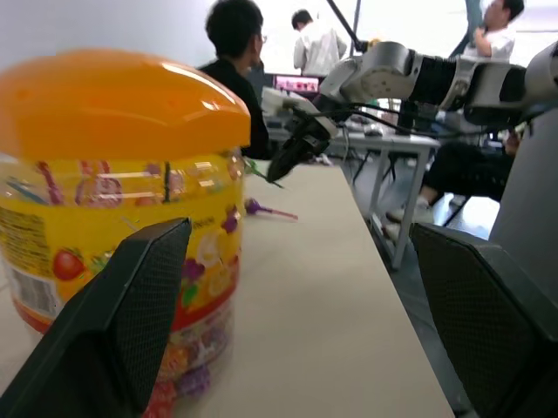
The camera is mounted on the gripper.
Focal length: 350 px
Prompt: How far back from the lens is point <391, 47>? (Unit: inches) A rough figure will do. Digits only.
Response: 16

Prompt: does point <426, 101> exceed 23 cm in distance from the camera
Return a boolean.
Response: True

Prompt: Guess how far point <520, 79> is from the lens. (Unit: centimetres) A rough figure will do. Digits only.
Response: 36

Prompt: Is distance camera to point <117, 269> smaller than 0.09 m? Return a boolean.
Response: True

